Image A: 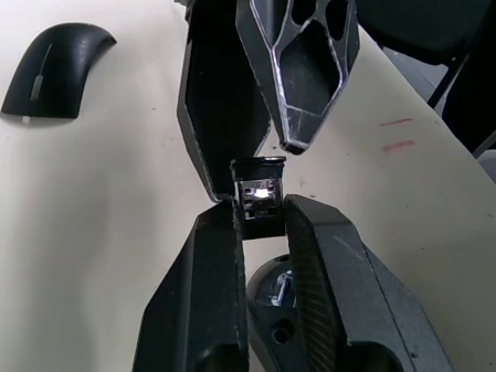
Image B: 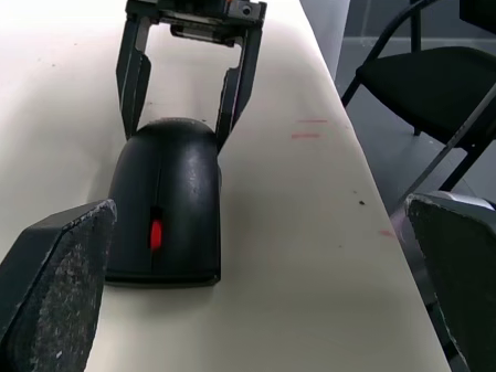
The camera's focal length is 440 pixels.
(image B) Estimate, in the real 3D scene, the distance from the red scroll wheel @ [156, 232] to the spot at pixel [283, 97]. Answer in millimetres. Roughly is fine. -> approx. 189 mm
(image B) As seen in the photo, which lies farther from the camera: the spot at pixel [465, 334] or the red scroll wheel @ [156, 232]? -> the red scroll wheel @ [156, 232]
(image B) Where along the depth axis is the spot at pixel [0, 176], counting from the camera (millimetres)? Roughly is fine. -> approx. 258 mm
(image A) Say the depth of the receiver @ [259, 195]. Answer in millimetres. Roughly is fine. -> approx. 105 mm
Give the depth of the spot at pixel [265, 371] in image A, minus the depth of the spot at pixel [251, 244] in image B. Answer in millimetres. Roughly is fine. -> -45 mm
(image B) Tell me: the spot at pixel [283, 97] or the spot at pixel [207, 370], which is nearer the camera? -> the spot at pixel [207, 370]
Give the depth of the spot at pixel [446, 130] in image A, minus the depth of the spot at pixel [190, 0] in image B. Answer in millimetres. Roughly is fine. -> 46 mm
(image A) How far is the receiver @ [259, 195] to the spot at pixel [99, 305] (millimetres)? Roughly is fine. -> approx. 130 mm
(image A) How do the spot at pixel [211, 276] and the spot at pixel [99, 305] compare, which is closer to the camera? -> the spot at pixel [211, 276]
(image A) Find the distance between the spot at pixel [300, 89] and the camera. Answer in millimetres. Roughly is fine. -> approx. 87 mm
